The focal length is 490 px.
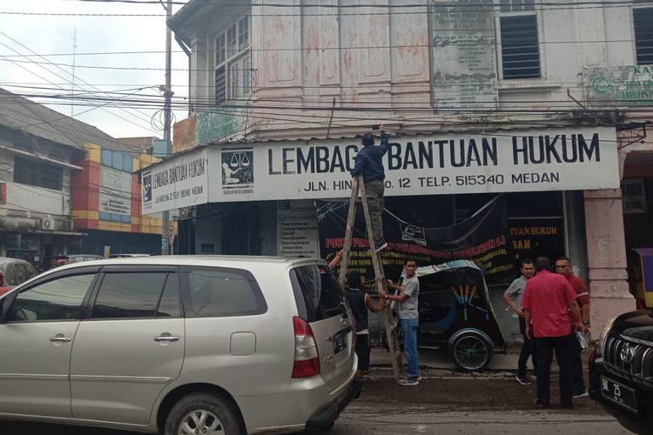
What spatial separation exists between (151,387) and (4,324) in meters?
1.47

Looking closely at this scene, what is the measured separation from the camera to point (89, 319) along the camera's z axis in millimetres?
3910

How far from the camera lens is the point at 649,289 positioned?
363 inches

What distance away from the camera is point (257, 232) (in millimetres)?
10203

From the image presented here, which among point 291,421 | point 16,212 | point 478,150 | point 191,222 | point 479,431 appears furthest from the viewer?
point 16,212

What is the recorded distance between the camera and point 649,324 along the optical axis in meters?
3.67

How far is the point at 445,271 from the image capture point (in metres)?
7.53

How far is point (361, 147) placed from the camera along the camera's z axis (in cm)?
828

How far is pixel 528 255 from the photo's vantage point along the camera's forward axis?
9.27 m

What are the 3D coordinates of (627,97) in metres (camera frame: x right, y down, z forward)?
(5.69, -2.28, 9.30)

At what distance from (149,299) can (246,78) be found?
793 cm

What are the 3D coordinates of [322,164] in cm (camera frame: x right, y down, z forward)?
(-7, -90, 841)

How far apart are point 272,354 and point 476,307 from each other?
4.68 meters

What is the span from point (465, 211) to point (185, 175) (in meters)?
5.37

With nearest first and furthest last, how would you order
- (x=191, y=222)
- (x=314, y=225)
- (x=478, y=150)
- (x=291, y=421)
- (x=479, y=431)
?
(x=291, y=421) < (x=479, y=431) < (x=478, y=150) < (x=314, y=225) < (x=191, y=222)

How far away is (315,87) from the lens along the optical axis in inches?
396

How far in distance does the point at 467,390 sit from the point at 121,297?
4554 mm

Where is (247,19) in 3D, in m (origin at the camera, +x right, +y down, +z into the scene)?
(-1.77, -4.45, 11.06)

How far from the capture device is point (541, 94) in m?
9.62

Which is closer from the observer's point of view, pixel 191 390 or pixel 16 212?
pixel 191 390

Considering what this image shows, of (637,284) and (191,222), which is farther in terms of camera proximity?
(191,222)

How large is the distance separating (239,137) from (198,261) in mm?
6765

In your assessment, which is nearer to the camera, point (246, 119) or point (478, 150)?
point (478, 150)
